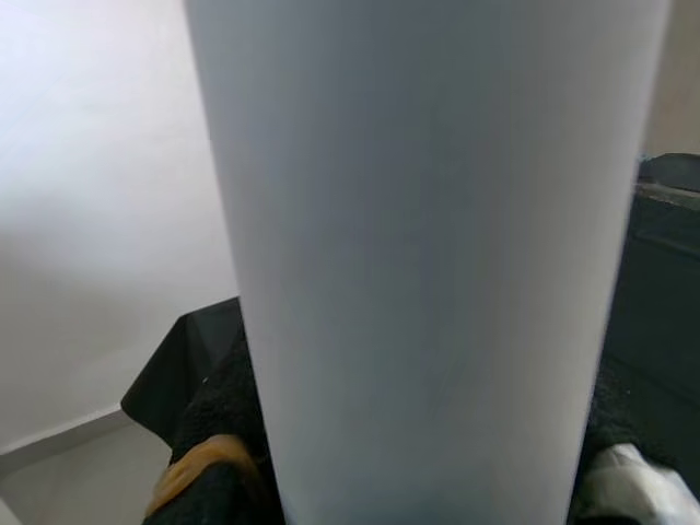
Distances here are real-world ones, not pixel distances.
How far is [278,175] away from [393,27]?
0.02 meters

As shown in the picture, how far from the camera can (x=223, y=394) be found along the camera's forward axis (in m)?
0.07

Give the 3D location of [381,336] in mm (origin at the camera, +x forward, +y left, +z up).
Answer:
(50, -4, -9)

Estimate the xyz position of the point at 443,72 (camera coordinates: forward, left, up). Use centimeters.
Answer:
(3.9, -0.8, 1.6)

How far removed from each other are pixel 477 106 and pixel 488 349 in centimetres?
2.6

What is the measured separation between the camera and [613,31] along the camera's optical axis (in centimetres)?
3.9

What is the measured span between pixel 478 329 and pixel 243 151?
3.2 centimetres

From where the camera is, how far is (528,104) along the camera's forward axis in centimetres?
4.0

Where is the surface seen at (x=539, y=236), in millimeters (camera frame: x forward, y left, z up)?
(45, -19, 2)

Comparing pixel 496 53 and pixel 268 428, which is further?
pixel 268 428

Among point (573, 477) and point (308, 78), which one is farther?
point (573, 477)

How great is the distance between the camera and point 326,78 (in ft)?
0.13

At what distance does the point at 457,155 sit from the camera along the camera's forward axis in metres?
0.04

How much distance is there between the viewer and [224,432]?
0.206 ft

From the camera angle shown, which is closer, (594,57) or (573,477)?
(594,57)

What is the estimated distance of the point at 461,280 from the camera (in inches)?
1.83

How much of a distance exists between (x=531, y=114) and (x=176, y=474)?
0.06 metres

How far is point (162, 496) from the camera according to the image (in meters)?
0.06

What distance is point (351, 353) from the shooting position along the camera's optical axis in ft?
0.17
